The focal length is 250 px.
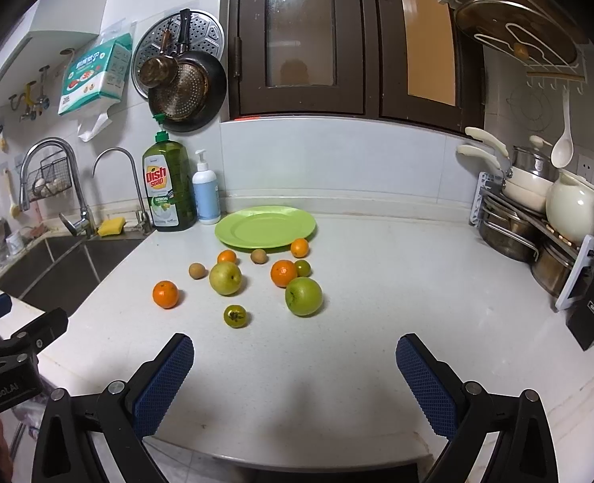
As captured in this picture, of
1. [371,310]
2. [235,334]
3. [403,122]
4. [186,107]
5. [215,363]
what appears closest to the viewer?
[215,363]

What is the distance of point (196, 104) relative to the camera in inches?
19.53

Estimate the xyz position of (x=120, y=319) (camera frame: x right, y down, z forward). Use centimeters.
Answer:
(-27.3, 11.4, 29.4)

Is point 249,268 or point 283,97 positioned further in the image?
point 283,97

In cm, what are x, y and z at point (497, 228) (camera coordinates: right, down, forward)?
(46.8, -4.1, 43.3)

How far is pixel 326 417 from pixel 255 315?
16.7 cm

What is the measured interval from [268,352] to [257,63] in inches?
26.67

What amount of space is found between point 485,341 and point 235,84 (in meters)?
0.780

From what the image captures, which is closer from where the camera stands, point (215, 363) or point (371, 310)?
point (215, 363)

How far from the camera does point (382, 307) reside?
330mm

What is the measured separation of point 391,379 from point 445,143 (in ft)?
1.969

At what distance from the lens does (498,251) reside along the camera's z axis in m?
0.473

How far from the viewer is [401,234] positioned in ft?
1.781

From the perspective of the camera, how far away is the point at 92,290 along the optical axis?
384mm

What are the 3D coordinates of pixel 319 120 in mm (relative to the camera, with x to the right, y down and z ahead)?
(54, -295, 547)

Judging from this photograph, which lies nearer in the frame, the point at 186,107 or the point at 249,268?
the point at 249,268

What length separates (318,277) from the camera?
1.302 ft

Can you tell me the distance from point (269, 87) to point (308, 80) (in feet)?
0.358

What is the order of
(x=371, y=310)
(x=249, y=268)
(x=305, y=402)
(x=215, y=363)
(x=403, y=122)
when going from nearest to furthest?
(x=305, y=402), (x=215, y=363), (x=371, y=310), (x=249, y=268), (x=403, y=122)

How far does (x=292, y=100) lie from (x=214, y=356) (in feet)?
2.024

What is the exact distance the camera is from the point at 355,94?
56.5cm

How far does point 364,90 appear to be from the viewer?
0.557 m

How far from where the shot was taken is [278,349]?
267 mm
